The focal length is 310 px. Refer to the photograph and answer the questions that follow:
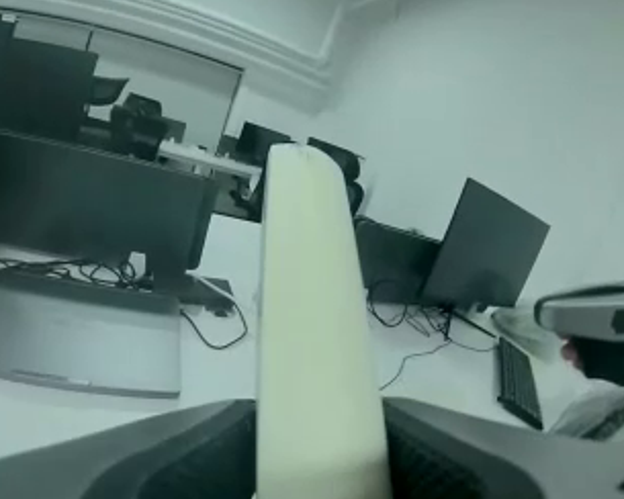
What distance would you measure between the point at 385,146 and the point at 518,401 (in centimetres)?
225.3

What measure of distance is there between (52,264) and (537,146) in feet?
6.755

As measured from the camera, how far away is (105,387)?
35.4 centimetres

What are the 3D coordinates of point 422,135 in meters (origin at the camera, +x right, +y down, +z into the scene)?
(0.830, -0.849, 2.155)

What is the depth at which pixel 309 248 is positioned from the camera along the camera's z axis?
4.00 inches

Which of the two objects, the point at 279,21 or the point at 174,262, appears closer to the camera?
the point at 174,262

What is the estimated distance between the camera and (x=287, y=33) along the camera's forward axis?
9.350 ft

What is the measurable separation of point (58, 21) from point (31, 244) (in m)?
3.876

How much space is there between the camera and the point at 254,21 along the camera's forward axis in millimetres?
2695

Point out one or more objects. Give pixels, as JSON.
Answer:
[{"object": "glasses case", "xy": [316, 416]}]

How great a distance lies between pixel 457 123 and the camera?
1.898 m

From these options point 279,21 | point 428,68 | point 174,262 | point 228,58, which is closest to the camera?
point 174,262

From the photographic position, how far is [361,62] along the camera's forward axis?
3003mm

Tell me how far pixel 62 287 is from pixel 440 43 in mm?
2771

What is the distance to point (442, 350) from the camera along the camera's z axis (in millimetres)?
837

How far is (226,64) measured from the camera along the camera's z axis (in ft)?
10.584

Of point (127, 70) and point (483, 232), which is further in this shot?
point (127, 70)

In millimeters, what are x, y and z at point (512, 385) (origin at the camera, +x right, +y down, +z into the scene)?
(539, 367, 709)
